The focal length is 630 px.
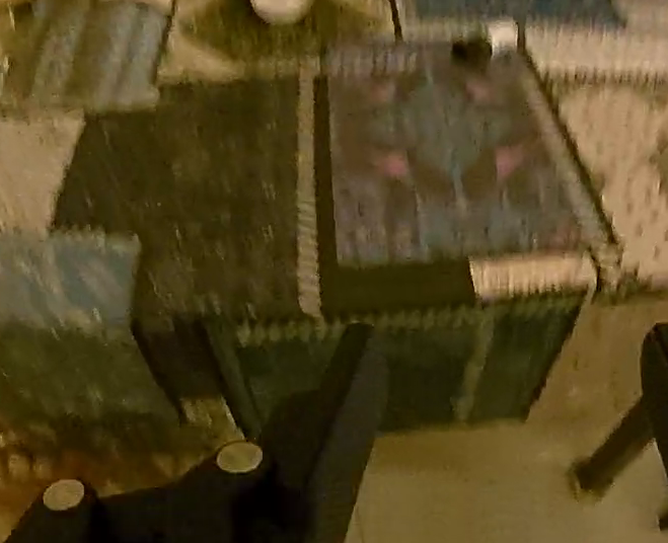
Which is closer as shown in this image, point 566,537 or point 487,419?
point 487,419

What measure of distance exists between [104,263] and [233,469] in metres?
0.349

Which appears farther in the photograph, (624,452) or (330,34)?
(624,452)

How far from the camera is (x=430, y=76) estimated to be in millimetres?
520

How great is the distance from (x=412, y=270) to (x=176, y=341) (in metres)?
0.159

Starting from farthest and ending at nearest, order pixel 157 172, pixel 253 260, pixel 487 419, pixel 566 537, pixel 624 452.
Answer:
pixel 566 537, pixel 624 452, pixel 487 419, pixel 157 172, pixel 253 260

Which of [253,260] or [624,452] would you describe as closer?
[253,260]

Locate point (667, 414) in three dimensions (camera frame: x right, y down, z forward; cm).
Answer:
(5.5, 2.7, 9.5)

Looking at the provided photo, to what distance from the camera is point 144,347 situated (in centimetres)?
39.4

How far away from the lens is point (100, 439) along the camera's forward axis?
0.499 meters

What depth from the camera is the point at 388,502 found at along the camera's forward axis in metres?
0.973

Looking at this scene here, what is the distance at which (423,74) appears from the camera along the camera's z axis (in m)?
0.522

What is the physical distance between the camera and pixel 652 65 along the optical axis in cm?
53.0

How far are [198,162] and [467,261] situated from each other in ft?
0.700

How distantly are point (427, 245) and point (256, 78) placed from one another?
8.97 inches

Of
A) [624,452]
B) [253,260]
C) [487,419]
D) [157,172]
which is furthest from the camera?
[624,452]

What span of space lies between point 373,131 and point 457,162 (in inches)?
2.82

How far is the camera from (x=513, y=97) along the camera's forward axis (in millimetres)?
500

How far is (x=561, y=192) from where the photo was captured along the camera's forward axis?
1.414ft

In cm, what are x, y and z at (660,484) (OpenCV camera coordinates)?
(54.0, 39.6, 94.4)

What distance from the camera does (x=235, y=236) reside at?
41.9 centimetres

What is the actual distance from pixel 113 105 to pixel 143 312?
0.214m

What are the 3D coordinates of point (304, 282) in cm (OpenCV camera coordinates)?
(-1.9, 0.7, 39.6)
